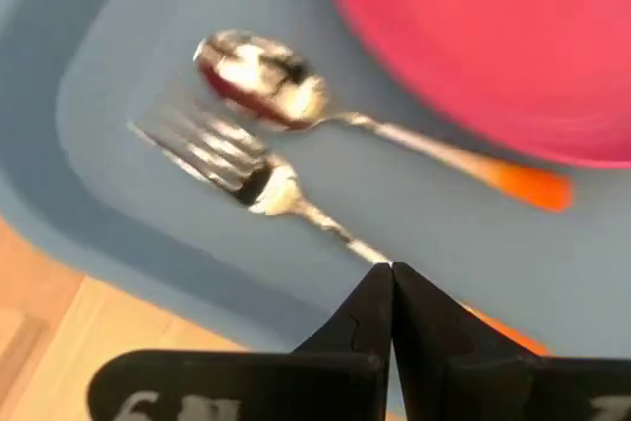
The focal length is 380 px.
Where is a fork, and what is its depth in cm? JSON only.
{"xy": [215, 151], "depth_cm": 15.8}
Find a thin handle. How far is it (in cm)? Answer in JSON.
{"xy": [540, 187], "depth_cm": 17.6}
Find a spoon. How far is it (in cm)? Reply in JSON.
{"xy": [262, 77], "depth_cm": 15.9}
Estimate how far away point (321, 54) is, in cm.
16.4
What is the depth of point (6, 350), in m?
0.147
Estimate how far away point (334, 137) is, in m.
0.165
